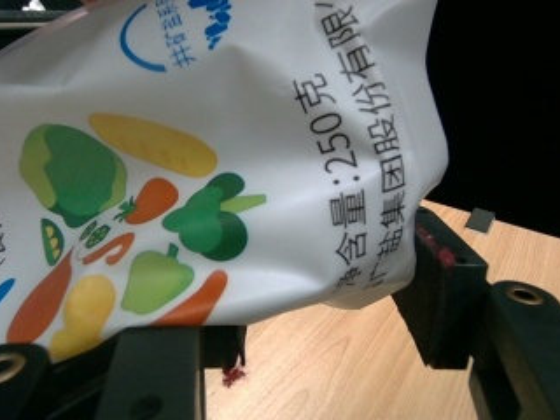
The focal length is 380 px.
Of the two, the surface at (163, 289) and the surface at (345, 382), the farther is the surface at (345, 382).
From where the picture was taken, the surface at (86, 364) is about 61 millimetres away.
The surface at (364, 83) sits 65 millimetres from the camera.
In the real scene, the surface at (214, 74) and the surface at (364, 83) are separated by 26 millimetres, point to point.
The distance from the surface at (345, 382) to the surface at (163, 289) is 187 millimetres.
